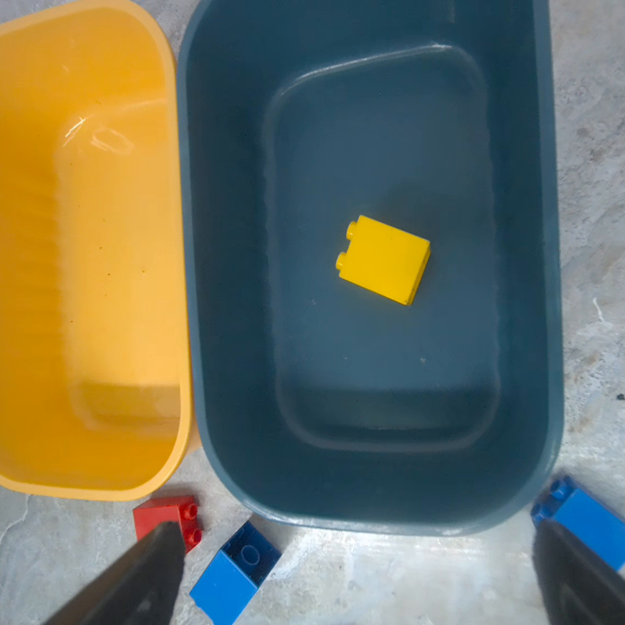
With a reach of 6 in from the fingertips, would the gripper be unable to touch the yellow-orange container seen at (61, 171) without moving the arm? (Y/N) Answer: Y
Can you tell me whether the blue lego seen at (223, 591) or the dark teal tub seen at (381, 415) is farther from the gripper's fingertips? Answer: The blue lego
